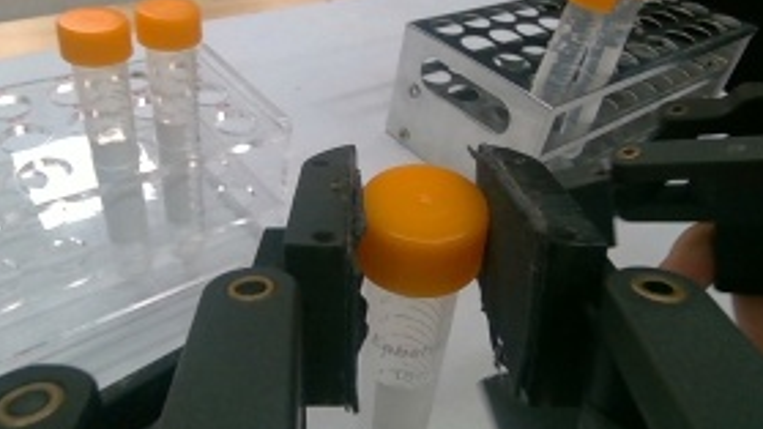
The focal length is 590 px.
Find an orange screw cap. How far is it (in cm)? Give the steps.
Position in the image: (168, 15)
Endpoints: (135, 23), (201, 23)
Size in pixels = 201 - 135 = 66 px
True size ~ 2.0 cm
Depth = focal length * true size / size in pixels = 590 * 2.0 / 66 = 17.9 cm
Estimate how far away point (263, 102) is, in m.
0.244
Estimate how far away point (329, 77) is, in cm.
42.3
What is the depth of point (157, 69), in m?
0.197
